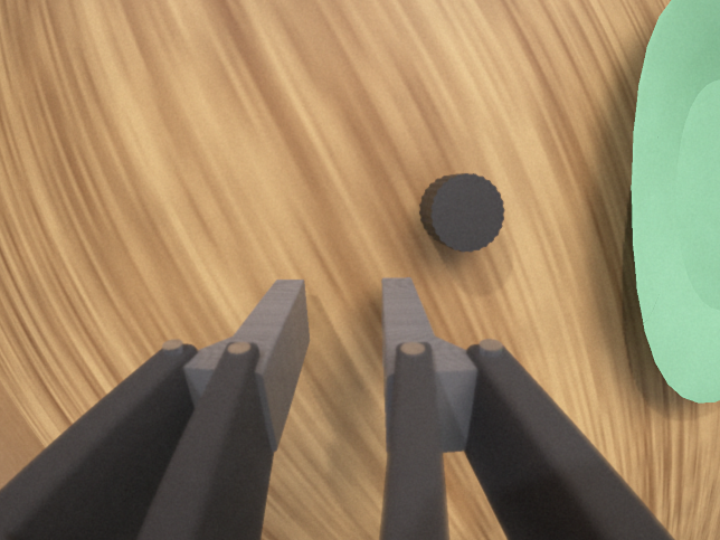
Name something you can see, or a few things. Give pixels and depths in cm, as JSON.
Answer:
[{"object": "plate", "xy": [704, 193], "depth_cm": 12.6}, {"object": "cap", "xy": [462, 211], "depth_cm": 10.8}]

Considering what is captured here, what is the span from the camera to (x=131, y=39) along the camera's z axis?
0.333 feet

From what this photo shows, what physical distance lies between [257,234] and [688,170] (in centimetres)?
17.6

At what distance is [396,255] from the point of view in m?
0.124

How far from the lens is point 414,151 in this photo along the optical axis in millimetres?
118

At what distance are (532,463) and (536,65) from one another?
125 mm

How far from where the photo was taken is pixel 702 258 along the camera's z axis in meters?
0.133

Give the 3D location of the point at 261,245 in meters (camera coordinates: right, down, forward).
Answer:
(-0.031, -0.008, 0.120)

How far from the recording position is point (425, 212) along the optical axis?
11.4 cm

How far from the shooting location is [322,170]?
0.117 meters

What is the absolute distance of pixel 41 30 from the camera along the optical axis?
95 mm

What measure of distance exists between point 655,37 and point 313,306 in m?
0.157

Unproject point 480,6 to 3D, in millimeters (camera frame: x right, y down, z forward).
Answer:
(41, -90, 109)

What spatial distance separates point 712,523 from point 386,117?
43.3 centimetres

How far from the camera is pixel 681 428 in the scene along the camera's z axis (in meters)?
0.159
